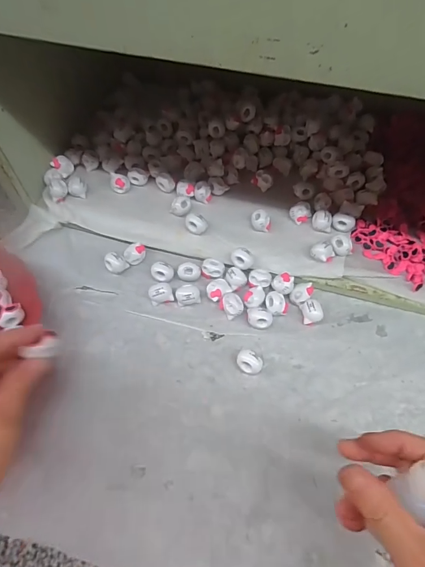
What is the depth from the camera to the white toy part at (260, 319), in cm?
39.0
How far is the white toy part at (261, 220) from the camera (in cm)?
43.7
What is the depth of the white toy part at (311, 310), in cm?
39.3
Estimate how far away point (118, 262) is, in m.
0.419
